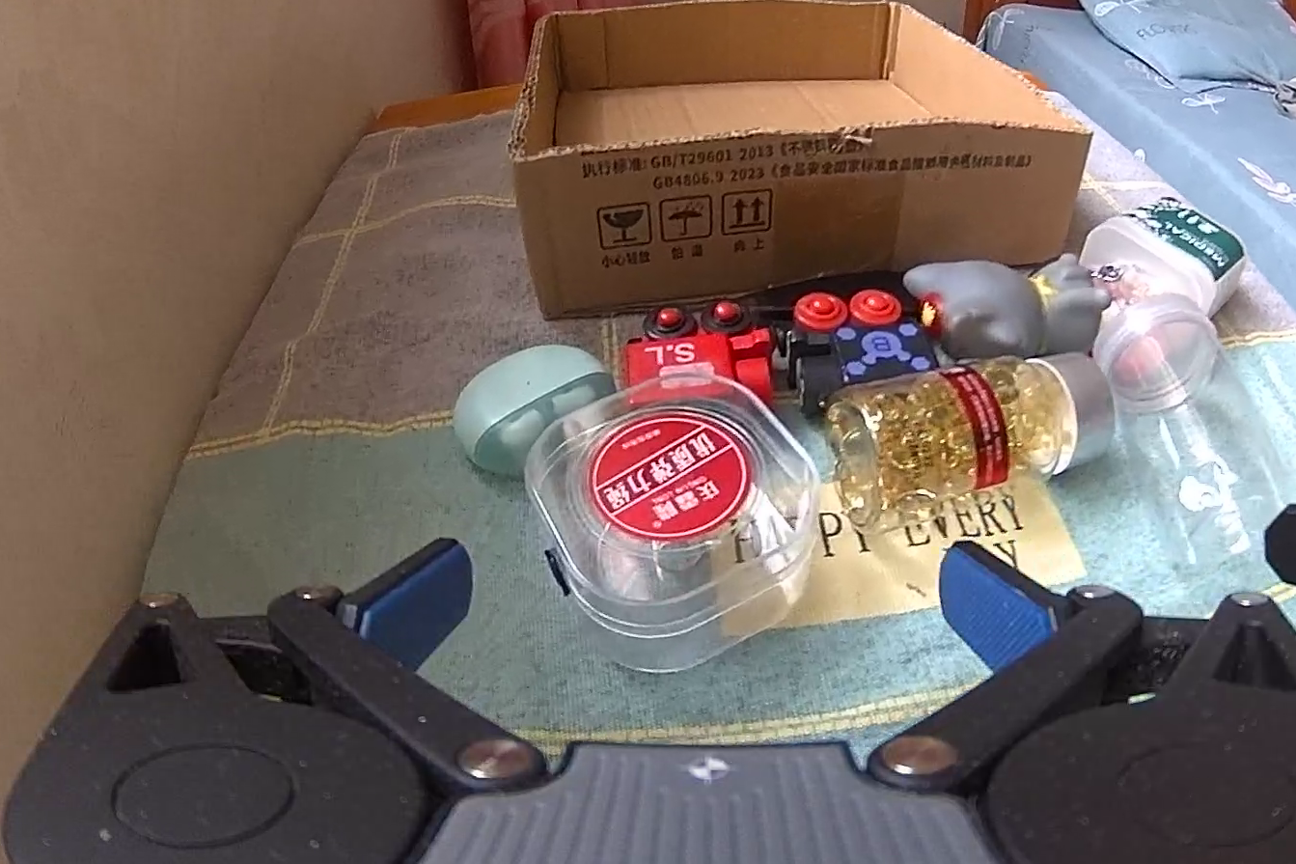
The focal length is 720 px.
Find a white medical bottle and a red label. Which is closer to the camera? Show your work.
White medical bottle: pixel (1170, 255), depth ≈ 26.8 cm
Red label: pixel (668, 501), depth ≈ 18.7 cm
Comparison: 18.7 < 26.8
Closer to the camera: red label
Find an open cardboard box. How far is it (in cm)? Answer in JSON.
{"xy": [793, 192], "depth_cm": 27.8}
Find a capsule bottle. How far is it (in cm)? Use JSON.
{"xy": [967, 429], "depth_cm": 20.0}
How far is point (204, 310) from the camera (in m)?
0.279
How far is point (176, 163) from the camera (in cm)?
25.2
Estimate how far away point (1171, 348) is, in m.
0.239
